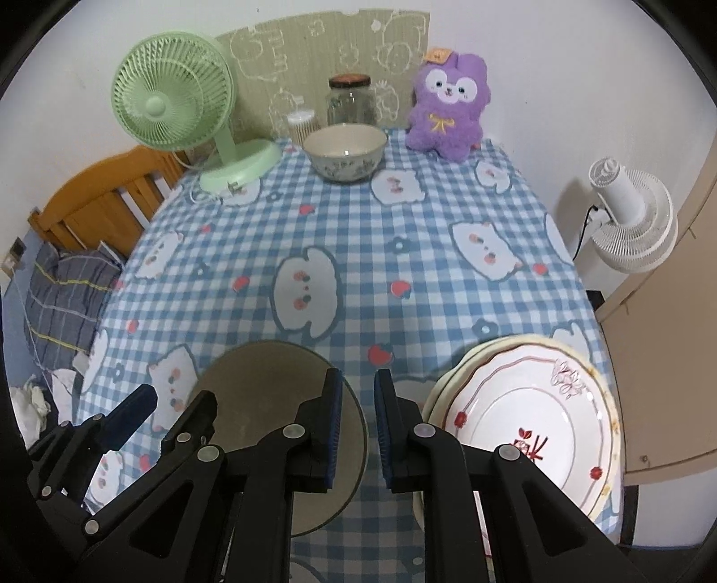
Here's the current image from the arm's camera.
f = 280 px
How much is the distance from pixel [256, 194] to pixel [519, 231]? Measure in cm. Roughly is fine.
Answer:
About 41 cm.
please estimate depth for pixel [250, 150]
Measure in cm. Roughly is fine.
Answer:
About 45 cm.
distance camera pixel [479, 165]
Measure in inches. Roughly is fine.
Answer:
About 16 in.
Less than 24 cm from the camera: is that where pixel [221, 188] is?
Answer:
No.
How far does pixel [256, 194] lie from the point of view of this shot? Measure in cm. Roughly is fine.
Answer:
About 40 cm.
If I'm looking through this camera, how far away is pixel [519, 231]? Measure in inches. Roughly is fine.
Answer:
About 13 in.
